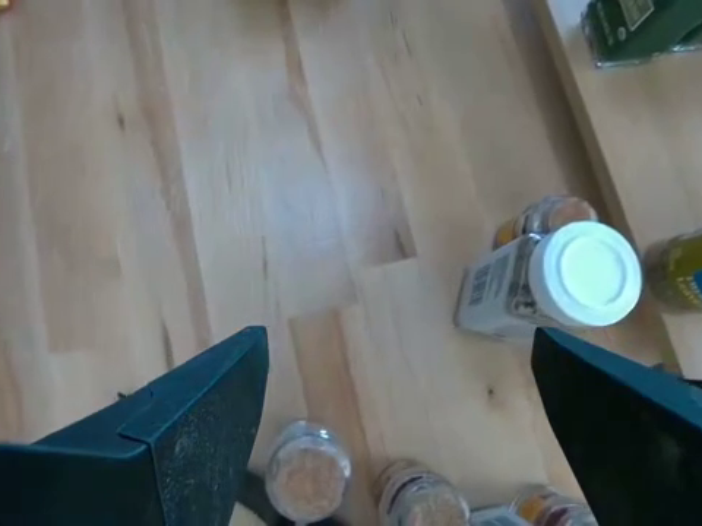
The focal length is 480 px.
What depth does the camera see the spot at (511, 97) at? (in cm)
Roughly 32.9 cm.

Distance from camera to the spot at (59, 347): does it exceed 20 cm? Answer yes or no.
yes

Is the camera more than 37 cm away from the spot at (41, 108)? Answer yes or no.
no

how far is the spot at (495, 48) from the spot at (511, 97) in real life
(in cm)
roughly 3.8 cm

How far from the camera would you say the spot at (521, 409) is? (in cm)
About 28.6 cm.

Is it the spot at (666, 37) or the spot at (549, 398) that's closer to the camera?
the spot at (549, 398)

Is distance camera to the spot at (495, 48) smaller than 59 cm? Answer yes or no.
yes

